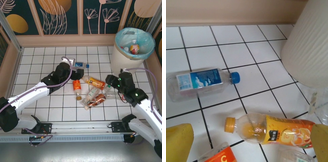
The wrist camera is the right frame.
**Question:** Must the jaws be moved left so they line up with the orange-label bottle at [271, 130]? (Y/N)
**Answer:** N

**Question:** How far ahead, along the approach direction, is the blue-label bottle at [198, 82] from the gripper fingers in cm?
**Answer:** 18.5

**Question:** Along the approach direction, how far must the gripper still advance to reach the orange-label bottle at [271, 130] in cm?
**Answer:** 12.6

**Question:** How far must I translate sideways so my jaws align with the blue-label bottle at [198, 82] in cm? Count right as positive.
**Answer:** -11.3

